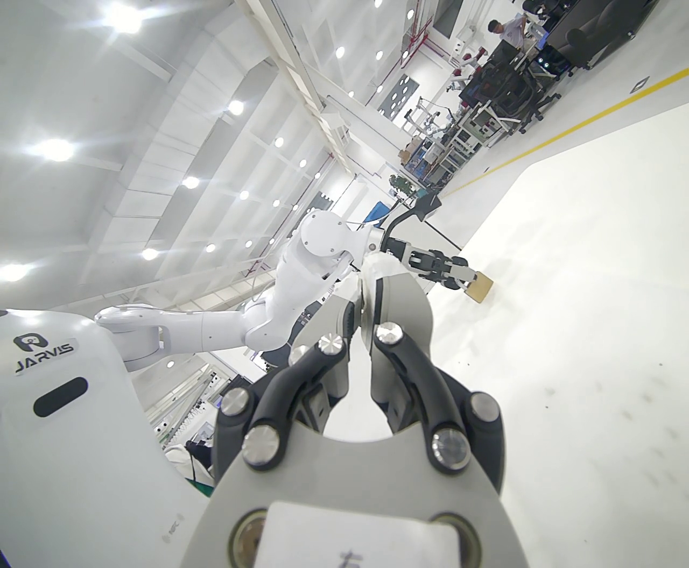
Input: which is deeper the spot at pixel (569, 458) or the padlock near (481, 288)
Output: The padlock near (481, 288).
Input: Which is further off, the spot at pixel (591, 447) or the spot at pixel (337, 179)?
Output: The spot at pixel (337, 179).
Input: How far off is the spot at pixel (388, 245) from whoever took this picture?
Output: 18.0 inches.
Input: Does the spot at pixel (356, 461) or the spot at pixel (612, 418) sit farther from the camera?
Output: The spot at pixel (612, 418).
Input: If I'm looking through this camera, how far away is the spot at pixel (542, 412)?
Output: 8.2 inches.
